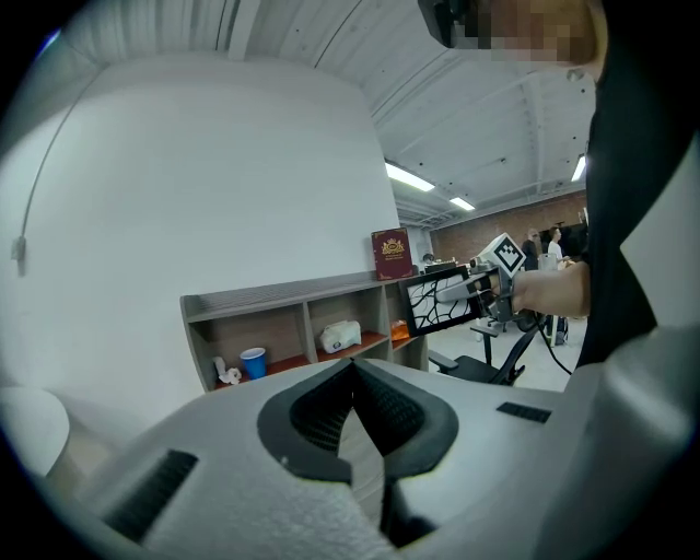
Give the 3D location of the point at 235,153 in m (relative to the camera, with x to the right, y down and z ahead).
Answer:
(-0.435, -0.475, 0.466)

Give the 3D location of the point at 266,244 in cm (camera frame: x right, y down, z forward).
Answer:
(-28.7, -11.5, 52.7)

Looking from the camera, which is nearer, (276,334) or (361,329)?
(276,334)

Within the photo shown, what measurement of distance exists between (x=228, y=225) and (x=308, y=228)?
29.1 cm

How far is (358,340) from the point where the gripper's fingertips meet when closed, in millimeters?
499

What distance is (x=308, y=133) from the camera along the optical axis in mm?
645

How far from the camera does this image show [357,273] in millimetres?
720

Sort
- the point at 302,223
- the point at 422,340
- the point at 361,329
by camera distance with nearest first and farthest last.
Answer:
the point at 302,223, the point at 361,329, the point at 422,340

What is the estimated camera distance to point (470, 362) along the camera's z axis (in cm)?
108.6

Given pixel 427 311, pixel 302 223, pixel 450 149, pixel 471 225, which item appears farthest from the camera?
pixel 471 225

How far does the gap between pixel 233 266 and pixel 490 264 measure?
0.668 m

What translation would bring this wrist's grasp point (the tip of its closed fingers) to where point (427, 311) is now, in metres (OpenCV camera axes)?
(0.142, 0.011, 0.191)

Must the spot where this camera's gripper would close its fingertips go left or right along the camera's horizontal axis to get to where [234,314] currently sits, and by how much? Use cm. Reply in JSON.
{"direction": "left", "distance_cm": 29.2}

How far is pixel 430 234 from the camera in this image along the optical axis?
199.47 inches

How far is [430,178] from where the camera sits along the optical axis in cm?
285.6

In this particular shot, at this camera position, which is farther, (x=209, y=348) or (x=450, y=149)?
(x=450, y=149)

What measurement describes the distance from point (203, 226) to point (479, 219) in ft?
20.777

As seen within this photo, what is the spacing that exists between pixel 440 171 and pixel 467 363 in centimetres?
320.5

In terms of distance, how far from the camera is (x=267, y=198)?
53.5 cm

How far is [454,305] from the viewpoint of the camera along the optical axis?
29.4cm

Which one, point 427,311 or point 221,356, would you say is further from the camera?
point 221,356

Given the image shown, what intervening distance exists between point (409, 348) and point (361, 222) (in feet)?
2.385

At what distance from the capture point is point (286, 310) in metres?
0.552

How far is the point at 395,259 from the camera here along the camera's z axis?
2.371ft

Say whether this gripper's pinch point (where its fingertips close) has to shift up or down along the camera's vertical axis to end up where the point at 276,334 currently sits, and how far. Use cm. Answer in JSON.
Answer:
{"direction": "down", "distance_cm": 14.1}

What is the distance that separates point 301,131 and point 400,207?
3492 millimetres

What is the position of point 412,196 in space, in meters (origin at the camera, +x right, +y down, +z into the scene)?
(1.489, -1.934, 3.535)
